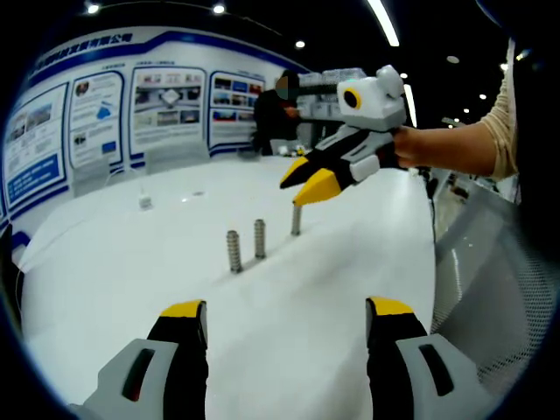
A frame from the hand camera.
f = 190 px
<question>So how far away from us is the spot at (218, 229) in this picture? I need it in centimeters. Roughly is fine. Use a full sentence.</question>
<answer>The range from the camera to the spot at (218, 229) is 33 cm.</answer>
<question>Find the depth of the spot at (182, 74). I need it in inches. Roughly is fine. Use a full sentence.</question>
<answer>The camera is separated from the spot at (182, 74) by 58 in.</answer>
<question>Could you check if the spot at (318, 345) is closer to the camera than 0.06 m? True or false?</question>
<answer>False</answer>
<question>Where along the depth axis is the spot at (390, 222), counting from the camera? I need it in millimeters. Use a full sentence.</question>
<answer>Relative to the camera, the spot at (390, 222) sits at a depth of 389 mm.</answer>
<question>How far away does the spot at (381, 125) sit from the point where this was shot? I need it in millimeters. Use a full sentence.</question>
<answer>From where the picture was taken, the spot at (381, 125) is about 168 mm away.</answer>
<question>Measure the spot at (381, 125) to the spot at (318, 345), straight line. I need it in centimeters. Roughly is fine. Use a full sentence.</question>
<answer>Measured in 3D, the distance from the spot at (381, 125) to the spot at (318, 345) is 23 cm.</answer>
